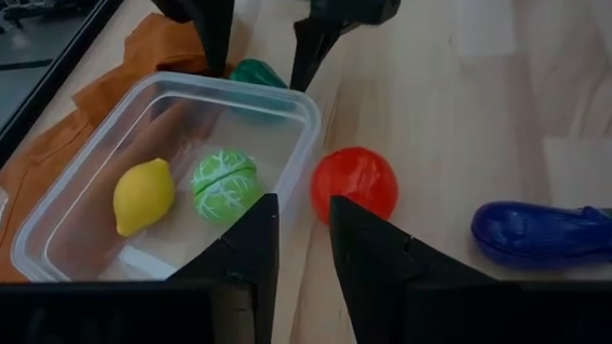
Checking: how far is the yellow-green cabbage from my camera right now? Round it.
Depth: 23cm.
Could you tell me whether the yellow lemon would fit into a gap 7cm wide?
yes
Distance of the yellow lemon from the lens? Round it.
Close to 26cm.
